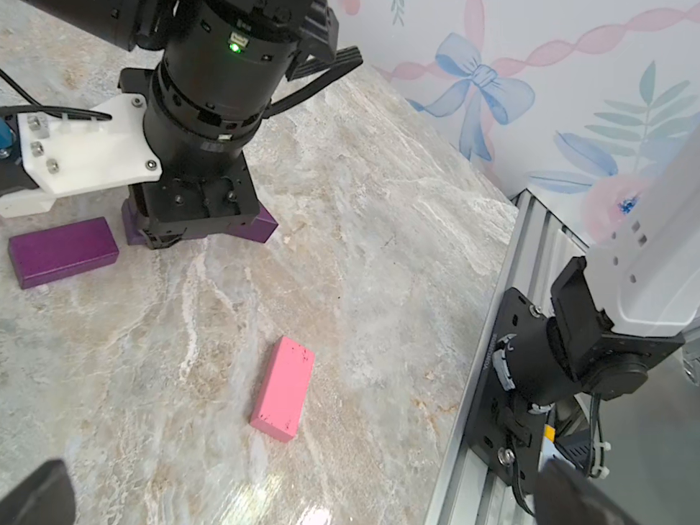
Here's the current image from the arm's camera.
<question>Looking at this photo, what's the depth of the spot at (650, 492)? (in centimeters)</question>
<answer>Approximately 53.3cm.</answer>
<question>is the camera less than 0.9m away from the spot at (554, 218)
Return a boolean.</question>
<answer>True</answer>
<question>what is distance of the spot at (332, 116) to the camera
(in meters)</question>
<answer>Approximately 0.544m.</answer>
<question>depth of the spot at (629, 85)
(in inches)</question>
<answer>Approximately 23.3in.</answer>
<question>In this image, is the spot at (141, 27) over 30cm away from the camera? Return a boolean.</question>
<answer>False</answer>
